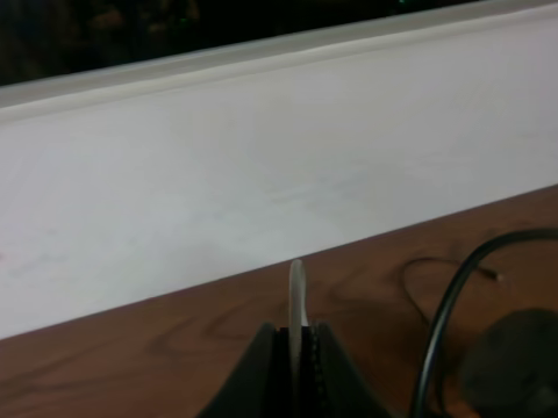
closest to lens, the point at (210, 338) or the point at (20, 150): the point at (20, 150)
depth to the point at (329, 74): 52 cm
the point at (529, 30) camera depth: 56 cm
farther object (the point at (228, 280) | the point at (23, 200)): the point at (228, 280)
direct distance the point at (210, 338)–the point at (529, 30): 69 cm
camera depth of the point at (181, 368): 57 cm
